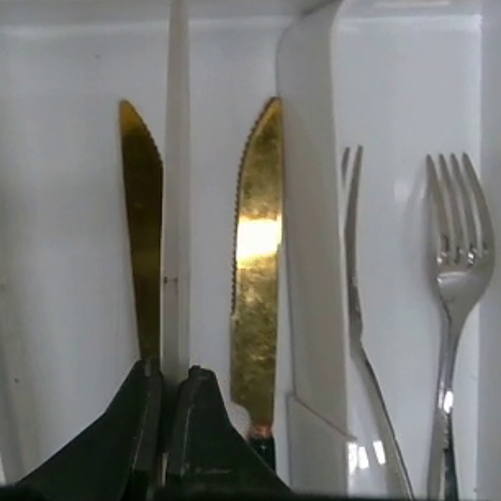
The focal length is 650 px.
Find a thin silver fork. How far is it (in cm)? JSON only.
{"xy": [403, 482], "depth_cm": 25.0}
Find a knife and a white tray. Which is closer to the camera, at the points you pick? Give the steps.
Knife: at (257, 216), depth ≈ 21.3 cm
White tray: at (31, 66), depth ≈ 18.4 cm
Depths: 18.4 < 21.3
Closer: white tray
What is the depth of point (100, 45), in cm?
18.8
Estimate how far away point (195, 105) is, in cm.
20.0
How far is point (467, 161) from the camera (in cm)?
23.0
